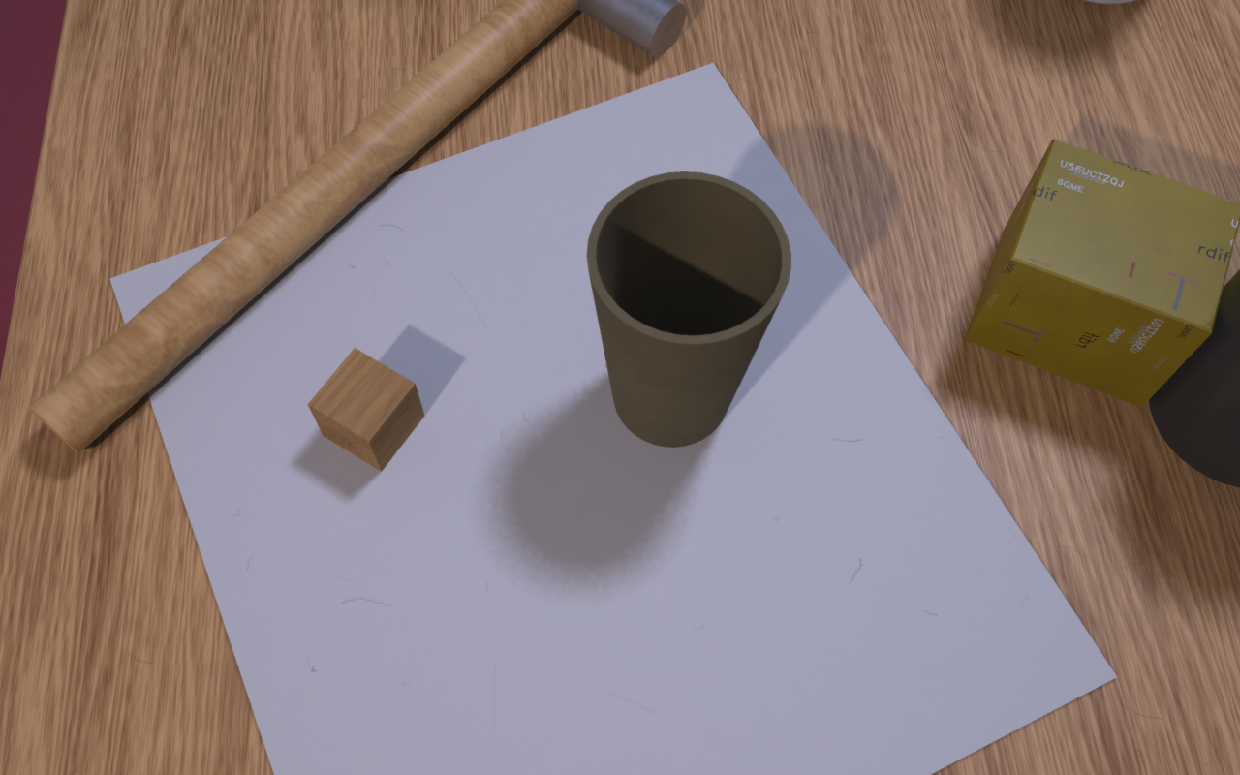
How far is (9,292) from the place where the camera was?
133.7 centimetres

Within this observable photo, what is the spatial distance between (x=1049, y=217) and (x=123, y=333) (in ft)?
1.16

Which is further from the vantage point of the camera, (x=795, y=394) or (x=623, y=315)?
(x=795, y=394)

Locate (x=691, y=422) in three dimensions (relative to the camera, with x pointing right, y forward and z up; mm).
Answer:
(26, 436, -13)

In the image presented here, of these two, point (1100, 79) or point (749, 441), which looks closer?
point (749, 441)

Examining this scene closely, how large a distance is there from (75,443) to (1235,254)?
47.9 cm

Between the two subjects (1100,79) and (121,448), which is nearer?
(121,448)

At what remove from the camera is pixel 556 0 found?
53.8cm

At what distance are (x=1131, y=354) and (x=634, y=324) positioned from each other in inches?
8.07

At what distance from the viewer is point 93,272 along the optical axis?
0.49 m

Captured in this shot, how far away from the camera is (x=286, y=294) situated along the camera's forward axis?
488 mm

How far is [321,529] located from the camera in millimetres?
443

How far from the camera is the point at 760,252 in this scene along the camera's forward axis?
0.40 metres

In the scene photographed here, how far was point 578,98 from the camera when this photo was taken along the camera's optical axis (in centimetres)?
54.0

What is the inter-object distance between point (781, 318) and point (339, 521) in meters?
0.19

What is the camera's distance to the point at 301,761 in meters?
0.41

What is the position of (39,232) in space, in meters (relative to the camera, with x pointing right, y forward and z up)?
(-0.246, 0.502, 0.066)
